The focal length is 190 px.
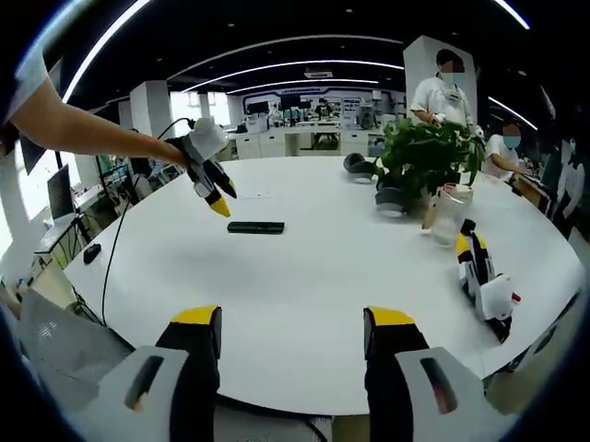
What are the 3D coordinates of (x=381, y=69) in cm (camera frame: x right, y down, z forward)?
(212.7, -371.4, 329.4)

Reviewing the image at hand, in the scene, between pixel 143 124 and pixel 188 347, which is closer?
pixel 188 347

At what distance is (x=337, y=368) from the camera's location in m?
0.194

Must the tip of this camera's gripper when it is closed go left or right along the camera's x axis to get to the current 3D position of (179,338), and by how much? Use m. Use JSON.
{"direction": "left", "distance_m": 0.066}

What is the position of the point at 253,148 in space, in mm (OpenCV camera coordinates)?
(-563, -1033, 2579)

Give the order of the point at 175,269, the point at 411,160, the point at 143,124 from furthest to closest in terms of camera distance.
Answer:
the point at 143,124
the point at 411,160
the point at 175,269

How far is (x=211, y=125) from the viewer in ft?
0.926

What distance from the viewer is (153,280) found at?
0.337 metres

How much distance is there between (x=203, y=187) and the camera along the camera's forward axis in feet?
1.118

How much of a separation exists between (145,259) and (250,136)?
2.491 meters

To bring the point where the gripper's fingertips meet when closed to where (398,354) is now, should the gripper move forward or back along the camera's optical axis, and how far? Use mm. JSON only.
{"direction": "back", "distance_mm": 68}

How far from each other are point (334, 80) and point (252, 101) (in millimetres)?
2358

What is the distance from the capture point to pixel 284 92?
447.5cm

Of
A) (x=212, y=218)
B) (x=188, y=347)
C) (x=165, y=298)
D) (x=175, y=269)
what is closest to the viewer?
(x=188, y=347)

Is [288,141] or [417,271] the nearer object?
[417,271]

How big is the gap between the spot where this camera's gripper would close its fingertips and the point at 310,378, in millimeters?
154

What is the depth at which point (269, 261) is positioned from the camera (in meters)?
0.384

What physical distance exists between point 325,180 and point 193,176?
0.544 m

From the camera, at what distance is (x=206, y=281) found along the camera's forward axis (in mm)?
342

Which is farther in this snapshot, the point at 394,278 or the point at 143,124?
the point at 143,124

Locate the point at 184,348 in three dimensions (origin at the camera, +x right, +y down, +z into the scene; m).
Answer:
(-0.048, 0.056, 0.062)

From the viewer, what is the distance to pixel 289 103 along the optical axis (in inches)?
171.21

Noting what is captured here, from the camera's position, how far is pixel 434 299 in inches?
10.01

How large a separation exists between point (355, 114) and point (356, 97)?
2346 mm

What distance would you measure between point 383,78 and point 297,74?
2.335 m

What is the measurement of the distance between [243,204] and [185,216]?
0.679 ft

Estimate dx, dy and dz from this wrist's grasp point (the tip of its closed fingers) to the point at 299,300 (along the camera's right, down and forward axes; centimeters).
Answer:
(-0.3, 7.3, 17.1)
